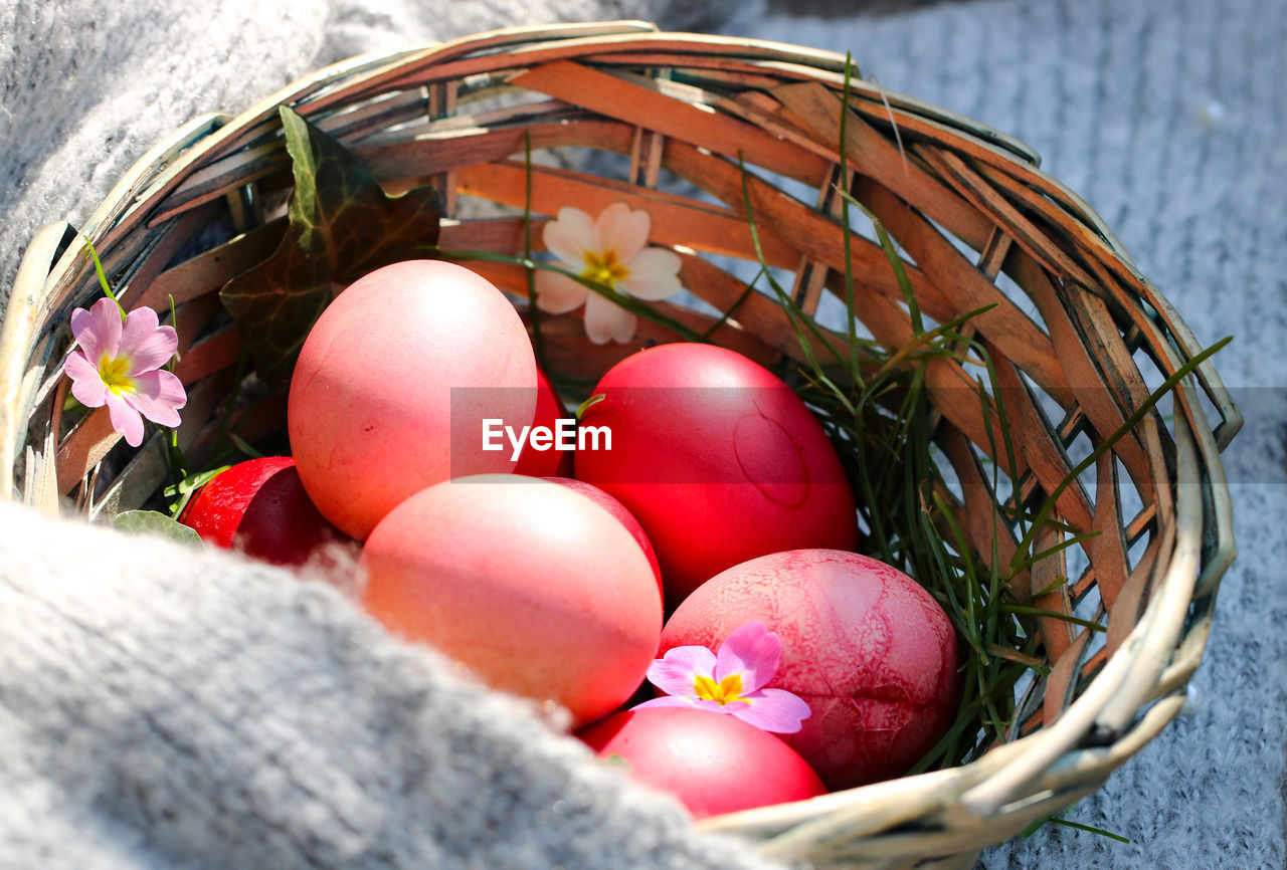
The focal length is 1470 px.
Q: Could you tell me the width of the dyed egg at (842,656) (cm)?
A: Just about 3.7 cm.
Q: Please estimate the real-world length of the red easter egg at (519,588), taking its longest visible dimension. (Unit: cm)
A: 5.1 cm or so.
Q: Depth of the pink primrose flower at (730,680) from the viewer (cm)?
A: It's roughly 26.5 cm from the lens.
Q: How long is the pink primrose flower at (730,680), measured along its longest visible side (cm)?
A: Around 2.9 cm long.
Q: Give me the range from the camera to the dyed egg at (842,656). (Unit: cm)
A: 26.7 cm from the camera.
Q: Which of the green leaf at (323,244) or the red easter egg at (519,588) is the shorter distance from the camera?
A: The red easter egg, I think.
